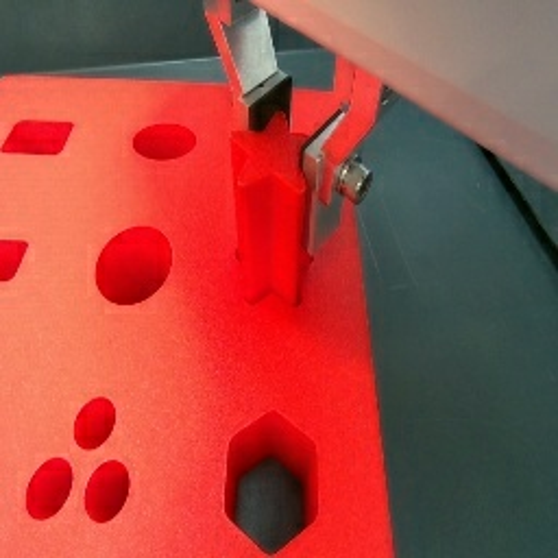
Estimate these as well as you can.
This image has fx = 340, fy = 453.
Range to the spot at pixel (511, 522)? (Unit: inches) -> About 6.4in.
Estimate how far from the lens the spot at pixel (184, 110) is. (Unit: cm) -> It's 20.8cm away.
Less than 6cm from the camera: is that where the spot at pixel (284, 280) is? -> no
